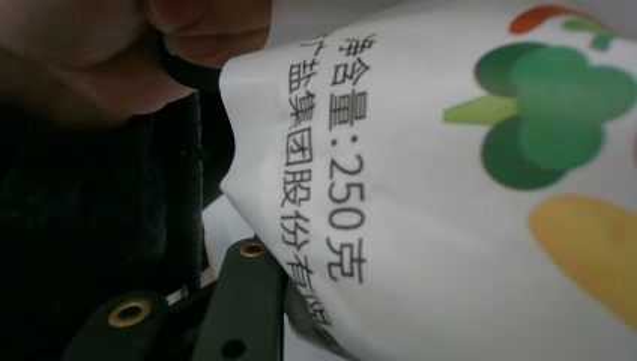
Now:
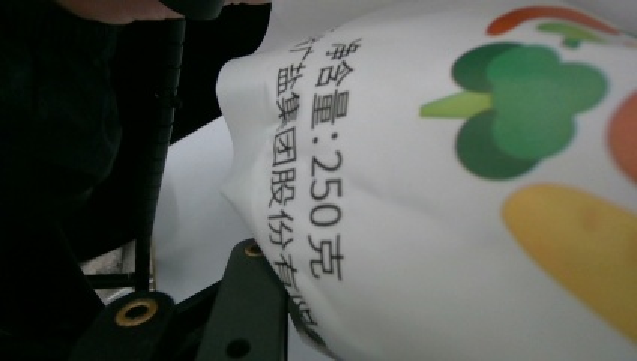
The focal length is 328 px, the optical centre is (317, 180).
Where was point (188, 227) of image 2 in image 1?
hidden
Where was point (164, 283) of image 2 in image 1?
hidden
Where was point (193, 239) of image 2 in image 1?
hidden
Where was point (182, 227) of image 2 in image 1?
hidden
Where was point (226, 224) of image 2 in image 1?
hidden
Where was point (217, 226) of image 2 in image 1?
hidden
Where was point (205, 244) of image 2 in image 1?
hidden
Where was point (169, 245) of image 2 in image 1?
hidden
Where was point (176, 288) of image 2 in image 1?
hidden
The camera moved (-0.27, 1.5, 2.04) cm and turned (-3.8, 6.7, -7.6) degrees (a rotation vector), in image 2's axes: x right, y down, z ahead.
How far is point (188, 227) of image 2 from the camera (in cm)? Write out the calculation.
In image 1: hidden, so can't triangulate
Depth ≈ 26.2 cm
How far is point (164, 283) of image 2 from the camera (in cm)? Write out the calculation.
In image 1: hidden, so can't triangulate
Depth ≈ 23.1 cm
